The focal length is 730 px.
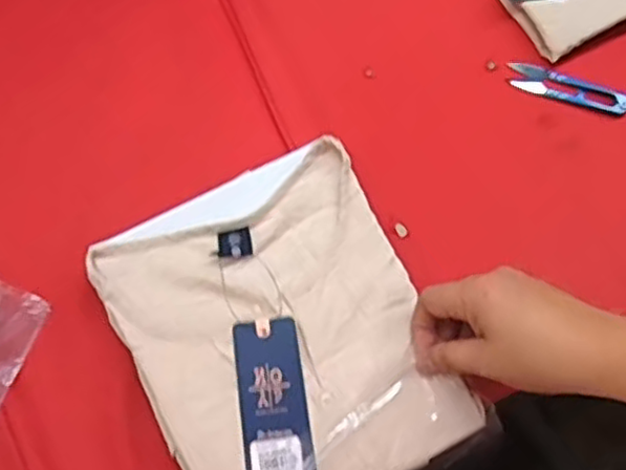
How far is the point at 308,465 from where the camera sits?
503 mm

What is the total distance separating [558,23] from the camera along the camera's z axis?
0.613 metres

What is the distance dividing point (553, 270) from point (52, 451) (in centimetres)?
41.4

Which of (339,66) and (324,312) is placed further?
(339,66)

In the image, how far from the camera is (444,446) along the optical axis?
521 millimetres

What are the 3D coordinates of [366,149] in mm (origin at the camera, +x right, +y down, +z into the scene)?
(45, -71, 608)

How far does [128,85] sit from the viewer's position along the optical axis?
64.8 centimetres

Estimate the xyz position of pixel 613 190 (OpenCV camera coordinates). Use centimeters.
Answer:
(24.8, -3.6, 59.4)

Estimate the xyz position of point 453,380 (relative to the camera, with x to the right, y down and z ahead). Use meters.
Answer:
(0.104, 0.108, 0.531)

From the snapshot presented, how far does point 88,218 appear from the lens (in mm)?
623

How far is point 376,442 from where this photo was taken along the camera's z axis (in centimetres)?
51.5

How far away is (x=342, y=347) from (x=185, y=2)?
13.32 inches

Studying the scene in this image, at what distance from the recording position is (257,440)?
50.7 cm

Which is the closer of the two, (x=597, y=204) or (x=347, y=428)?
(x=347, y=428)

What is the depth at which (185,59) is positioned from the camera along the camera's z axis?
2.113 ft

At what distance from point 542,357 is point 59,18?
49.8cm

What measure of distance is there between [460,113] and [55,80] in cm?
35.3

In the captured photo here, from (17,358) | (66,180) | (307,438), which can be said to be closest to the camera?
(307,438)

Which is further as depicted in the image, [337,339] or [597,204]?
[597,204]

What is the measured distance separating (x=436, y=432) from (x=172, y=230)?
0.249 metres

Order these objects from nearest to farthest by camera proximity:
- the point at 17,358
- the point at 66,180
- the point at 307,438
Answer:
the point at 307,438, the point at 17,358, the point at 66,180

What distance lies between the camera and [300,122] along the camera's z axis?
24.29 inches

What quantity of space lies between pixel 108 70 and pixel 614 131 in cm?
44.0
